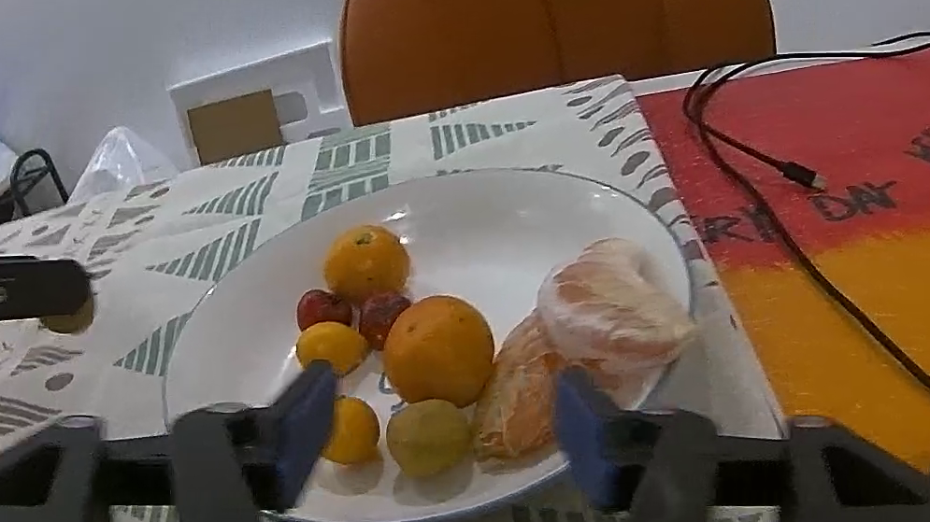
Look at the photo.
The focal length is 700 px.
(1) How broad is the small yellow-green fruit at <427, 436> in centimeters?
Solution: 2.8 centimetres
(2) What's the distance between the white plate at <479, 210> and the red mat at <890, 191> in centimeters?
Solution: 21.9 centimetres
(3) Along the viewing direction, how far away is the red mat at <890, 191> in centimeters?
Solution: 31.3 centimetres
